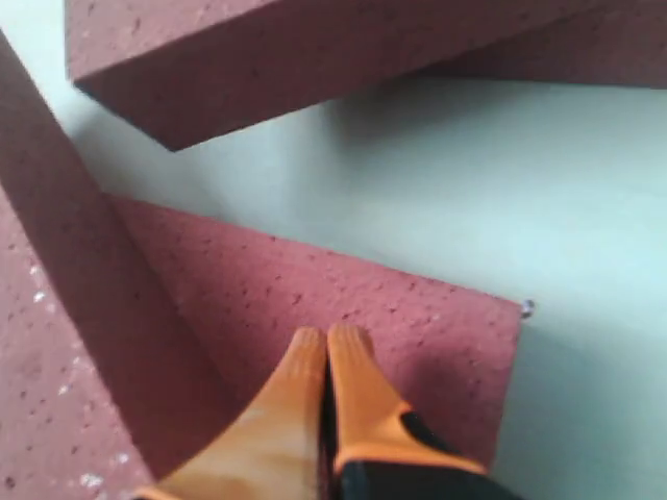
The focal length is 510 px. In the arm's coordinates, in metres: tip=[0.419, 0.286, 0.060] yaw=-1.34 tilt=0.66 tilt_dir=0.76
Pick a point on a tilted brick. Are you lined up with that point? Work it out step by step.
Tilted brick: at (52, 365)
Where the gripper would land if lowered vertically: (398, 354)
Gap right in the picture: about -0.056 m
Gap up in the picture: about -0.001 m
Picture right, in the arm's axes = (cos(yaw), sin(yaw)) = (cos(-1.34), sin(-1.34)) = (0.229, -0.973)
Picture up, in the arm's axes = (-sin(yaw), cos(yaw)) = (0.973, 0.229)
Move = gap right * picture right + gap up * picture up = -0.056 * (0.229, -0.973) + (-0.001) * (0.973, 0.229) = (-0.014, 0.054) m
New position = tip + move = (0.419, 0.286) + (-0.014, 0.054) = (0.405, 0.340) m
Distance to move = sqrt((-0.014)^2 + 0.054^2) = 0.056 m
Lined up (within 0.02 m)? 0.056 >= 0.02, so no
